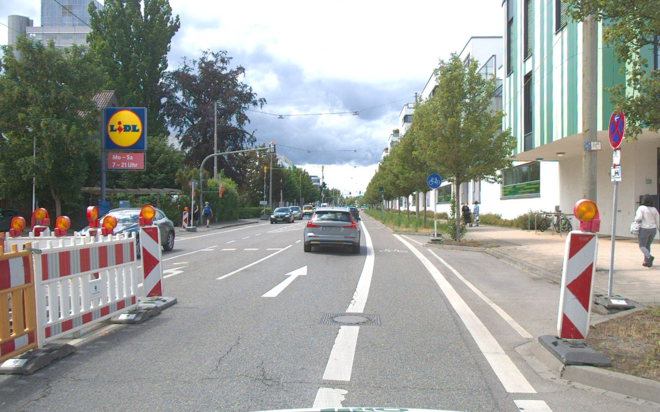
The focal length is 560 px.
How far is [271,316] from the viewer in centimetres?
722

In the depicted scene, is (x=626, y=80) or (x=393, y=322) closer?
(x=626, y=80)

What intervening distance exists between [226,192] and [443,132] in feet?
106

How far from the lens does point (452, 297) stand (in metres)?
9.23

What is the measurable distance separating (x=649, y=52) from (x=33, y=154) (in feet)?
107

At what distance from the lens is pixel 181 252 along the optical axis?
18.6 m

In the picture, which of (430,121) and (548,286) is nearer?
(548,286)

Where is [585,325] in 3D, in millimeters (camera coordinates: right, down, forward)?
(2891, 1355, 6419)

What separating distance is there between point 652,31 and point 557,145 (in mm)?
18373

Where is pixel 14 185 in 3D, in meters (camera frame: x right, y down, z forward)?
(-18.22, -0.92, 31.52)

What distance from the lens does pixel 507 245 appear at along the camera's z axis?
1959 centimetres

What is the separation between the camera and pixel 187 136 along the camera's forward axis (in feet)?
212

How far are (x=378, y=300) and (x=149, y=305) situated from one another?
11.4 ft

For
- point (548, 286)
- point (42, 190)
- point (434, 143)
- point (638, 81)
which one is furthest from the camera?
point (42, 190)

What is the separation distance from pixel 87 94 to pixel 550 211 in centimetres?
2680

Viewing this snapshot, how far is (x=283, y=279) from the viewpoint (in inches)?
443

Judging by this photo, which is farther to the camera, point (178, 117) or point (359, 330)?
point (178, 117)

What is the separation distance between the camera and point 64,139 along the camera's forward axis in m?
29.9

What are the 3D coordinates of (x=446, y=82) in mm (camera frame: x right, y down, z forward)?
(4266, -4406, 21265)

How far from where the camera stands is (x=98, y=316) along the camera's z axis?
647 centimetres

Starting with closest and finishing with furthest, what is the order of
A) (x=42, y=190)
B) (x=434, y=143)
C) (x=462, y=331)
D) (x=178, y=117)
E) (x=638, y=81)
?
(x=638, y=81), (x=462, y=331), (x=434, y=143), (x=42, y=190), (x=178, y=117)

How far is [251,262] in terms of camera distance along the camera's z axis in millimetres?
14749

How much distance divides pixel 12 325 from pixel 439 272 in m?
9.48
